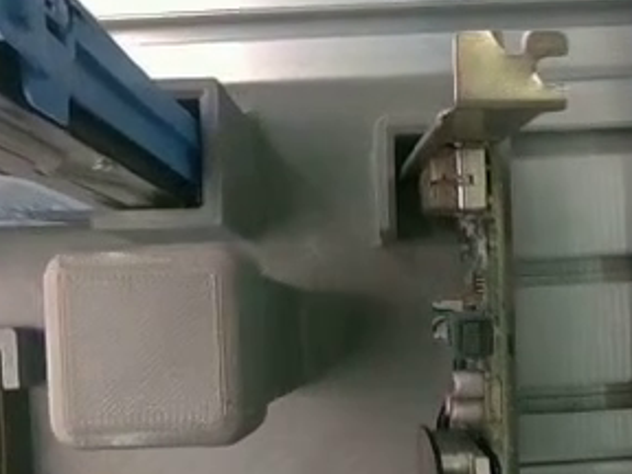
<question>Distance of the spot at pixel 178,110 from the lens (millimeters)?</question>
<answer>220mm</answer>
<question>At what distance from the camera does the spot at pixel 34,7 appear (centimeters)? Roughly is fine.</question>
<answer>14cm</answer>
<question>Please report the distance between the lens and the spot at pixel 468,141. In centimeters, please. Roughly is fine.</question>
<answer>18cm</answer>
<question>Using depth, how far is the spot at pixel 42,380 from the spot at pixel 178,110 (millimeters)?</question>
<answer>101mm</answer>
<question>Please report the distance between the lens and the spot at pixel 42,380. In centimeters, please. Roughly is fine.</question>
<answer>27cm</answer>
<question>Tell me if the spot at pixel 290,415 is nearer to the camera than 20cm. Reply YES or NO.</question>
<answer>NO</answer>
